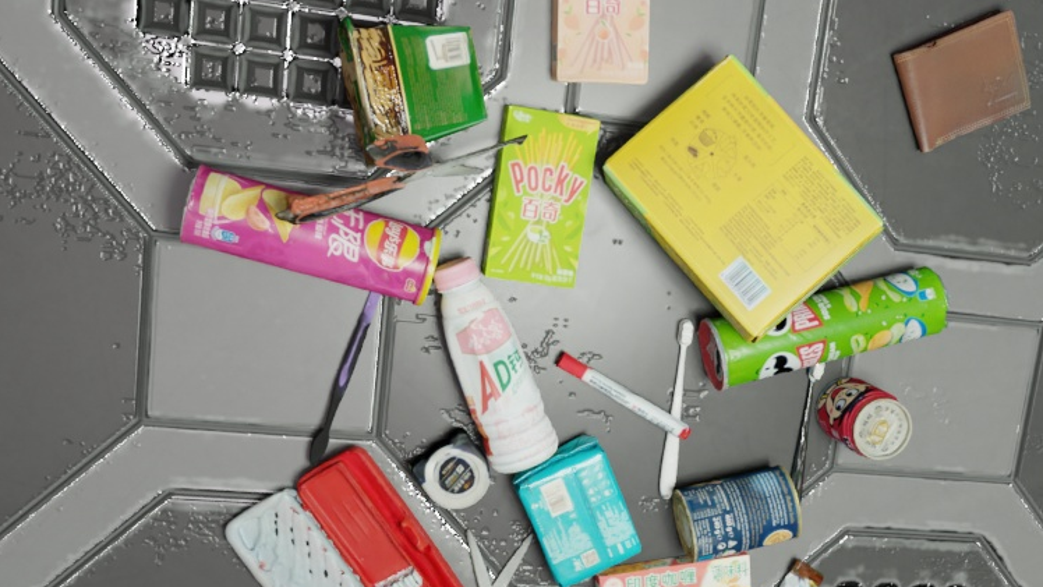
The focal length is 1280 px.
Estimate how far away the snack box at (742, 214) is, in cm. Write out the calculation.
Edges: (664, 109), (819, 288)
Actual size across the line of sight ≈ 21.4 cm
Size in pixels = √((819 - 664)² + (288 - 109)²) = 237 px
Depth = focal length × actual size / size in pixels = 1280 × 21.4 / 237 = 115.6 cm
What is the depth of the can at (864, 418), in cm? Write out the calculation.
Edges: (824, 391), (906, 445)
Actual size across the line of sight ≈ 9.6 cm
Size in pixels = √((906 - 824)² + (445 - 391)²) = 98 px
Depth = focal length × actual size / size in pixels = 1280 × 9.6 / 98 = 125.4 cm
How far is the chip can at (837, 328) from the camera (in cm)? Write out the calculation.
Edges: (700, 355), (946, 296)
Actual size across the line of sight ≈ 24.4 cm
Size in pixels = √((946 - 700)² + (355 - 296)²) = 253 px
Depth = focal length × actual size / size in pixels = 1280 × 24.4 / 253 = 123.4 cm
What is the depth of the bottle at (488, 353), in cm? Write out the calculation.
Edges: (450, 260), (530, 469)
Actual size across the line of sight ≈ 20.5 cm
Size in pixels = √((530 - 450)² + (469 - 260)²) = 224 px
Depth = focal length × actual size / size in pixels = 1280 × 20.5 / 224 = 117.1 cm
